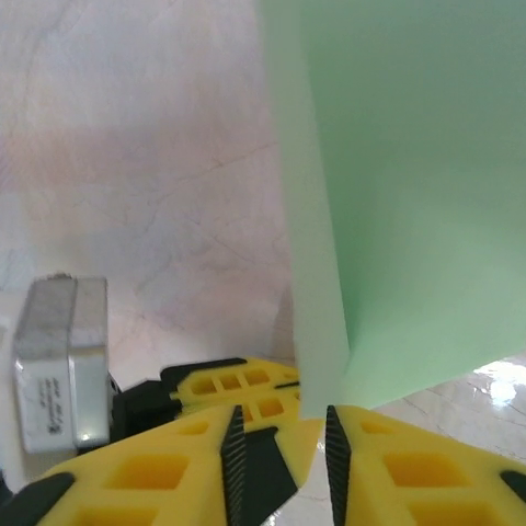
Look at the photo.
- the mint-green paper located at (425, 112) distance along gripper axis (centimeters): 7
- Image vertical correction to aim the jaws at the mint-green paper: up
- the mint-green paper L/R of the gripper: right
